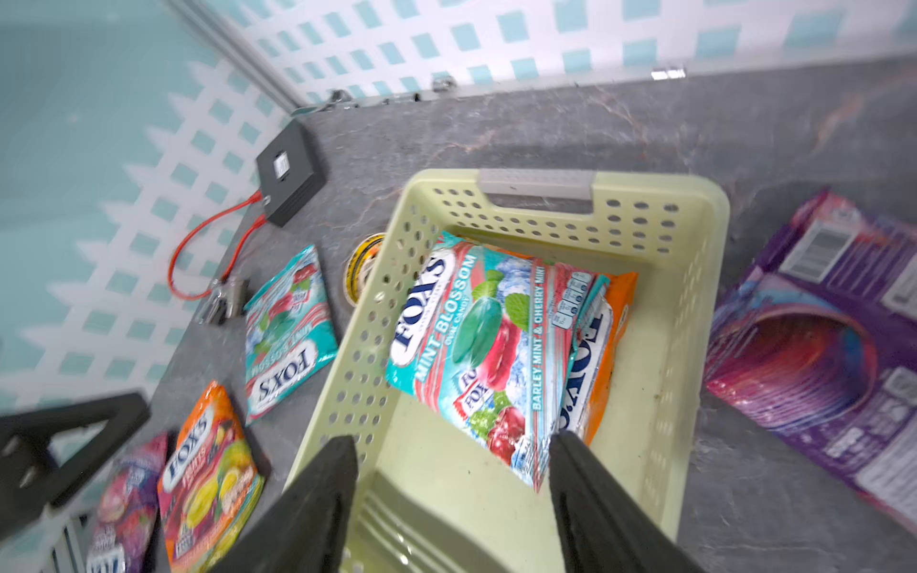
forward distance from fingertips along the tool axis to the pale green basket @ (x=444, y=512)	0.083 metres
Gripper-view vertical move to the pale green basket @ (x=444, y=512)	down
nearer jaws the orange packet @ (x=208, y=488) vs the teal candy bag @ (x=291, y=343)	the teal candy bag
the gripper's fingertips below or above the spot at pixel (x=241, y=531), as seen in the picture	above
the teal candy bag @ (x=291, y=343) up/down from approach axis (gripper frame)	0.137 metres down
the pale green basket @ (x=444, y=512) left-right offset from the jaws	0.007 metres left
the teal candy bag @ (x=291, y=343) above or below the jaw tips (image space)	above
